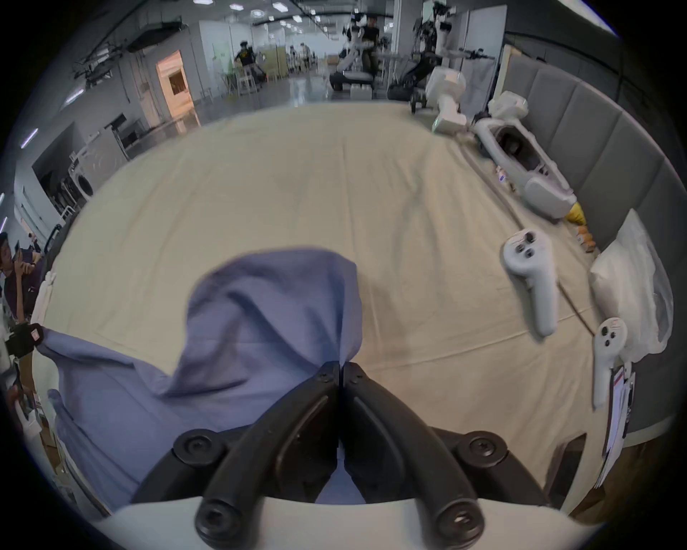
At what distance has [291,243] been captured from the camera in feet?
0.69

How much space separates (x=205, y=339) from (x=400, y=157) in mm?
375

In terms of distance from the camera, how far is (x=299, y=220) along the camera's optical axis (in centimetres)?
22.5

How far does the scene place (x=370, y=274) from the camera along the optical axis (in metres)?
0.19

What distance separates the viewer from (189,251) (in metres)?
0.20

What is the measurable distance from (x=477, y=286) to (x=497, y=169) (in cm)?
30.6

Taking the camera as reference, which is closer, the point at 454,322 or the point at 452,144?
the point at 454,322

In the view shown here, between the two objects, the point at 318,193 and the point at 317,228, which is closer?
the point at 317,228

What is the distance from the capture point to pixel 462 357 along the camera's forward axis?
5.97 inches

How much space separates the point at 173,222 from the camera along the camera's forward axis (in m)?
0.23

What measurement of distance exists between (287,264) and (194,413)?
6.16 inches

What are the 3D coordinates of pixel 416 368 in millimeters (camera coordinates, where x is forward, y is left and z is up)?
(149, -60, -77)

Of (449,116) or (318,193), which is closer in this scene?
(318,193)

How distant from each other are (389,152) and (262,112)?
1.674ft

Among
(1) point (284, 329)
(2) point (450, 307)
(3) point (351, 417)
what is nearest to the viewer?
(3) point (351, 417)

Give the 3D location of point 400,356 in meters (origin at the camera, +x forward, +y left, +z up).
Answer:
(0.155, -0.046, -0.067)

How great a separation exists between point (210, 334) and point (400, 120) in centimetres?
59.5

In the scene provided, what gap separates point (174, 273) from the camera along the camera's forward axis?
0.624ft

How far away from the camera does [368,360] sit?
154mm

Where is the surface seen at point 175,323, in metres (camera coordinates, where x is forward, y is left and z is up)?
(0.161, 0.177, -0.050)

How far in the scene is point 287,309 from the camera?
0.15 metres

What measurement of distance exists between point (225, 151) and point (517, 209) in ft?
1.91

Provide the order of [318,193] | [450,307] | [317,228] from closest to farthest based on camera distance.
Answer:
1. [450,307]
2. [317,228]
3. [318,193]
